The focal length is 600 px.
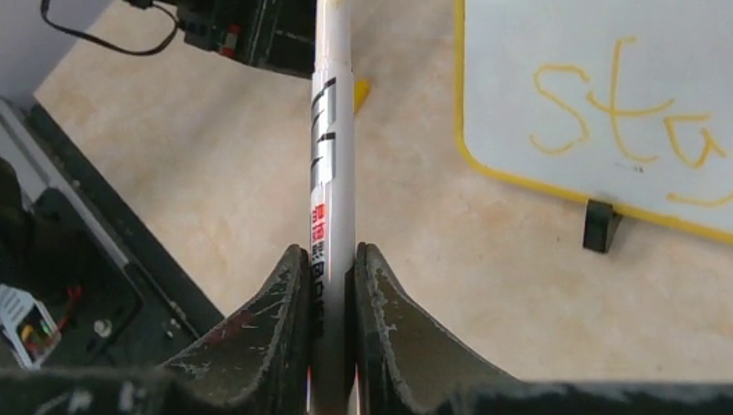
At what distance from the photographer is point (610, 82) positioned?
30.8cm

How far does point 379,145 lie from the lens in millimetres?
454

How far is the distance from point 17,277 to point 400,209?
1.056ft

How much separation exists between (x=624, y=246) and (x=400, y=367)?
1.041 feet

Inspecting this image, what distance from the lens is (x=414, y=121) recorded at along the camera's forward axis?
0.45 m

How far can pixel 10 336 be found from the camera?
21.23 inches

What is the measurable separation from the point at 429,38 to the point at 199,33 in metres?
0.20

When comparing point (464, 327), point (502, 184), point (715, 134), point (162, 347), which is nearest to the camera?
point (715, 134)

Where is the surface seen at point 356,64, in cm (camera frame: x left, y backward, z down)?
(0.9, -49.5, -12.0)

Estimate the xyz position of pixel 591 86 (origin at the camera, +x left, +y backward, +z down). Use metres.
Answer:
(-0.119, -0.315, -0.064)

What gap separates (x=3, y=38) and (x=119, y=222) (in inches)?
12.86

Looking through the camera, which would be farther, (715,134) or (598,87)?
(598,87)

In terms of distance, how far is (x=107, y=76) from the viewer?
25.07 inches

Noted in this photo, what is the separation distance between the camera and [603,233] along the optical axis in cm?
33.5

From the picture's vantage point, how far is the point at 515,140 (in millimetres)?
360

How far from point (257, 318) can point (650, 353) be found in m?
0.30

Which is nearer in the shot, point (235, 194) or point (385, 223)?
point (385, 223)

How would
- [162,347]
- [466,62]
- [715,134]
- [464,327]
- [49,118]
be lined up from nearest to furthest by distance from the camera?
[715,134] < [466,62] < [464,327] < [162,347] < [49,118]

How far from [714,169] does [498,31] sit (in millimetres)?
131

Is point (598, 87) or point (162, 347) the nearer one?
point (598, 87)

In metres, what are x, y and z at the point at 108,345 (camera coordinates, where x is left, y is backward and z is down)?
(0.208, -0.482, 0.110)

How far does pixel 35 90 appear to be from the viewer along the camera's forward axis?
741mm

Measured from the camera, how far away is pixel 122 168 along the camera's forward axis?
56.9 centimetres
